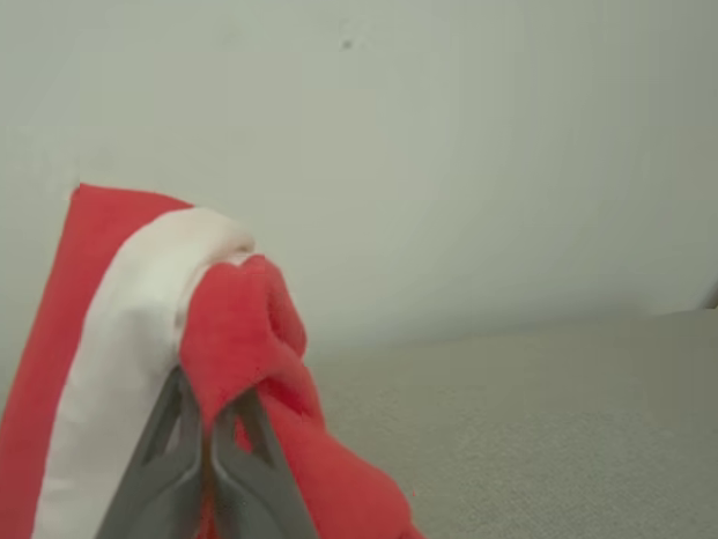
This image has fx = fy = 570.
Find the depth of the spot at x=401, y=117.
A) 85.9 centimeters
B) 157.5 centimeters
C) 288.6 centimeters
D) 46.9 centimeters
D) 46.9 centimeters

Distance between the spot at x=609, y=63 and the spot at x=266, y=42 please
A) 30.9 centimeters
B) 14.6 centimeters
A) 30.9 centimeters

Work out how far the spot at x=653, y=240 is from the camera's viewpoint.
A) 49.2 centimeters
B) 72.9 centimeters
B) 72.9 centimeters

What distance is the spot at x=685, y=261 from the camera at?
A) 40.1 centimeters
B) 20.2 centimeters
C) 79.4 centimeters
C) 79.4 centimeters

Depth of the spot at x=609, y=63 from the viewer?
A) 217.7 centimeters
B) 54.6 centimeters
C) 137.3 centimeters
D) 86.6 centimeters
B) 54.6 centimeters

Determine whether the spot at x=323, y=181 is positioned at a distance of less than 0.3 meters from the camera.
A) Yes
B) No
B) No

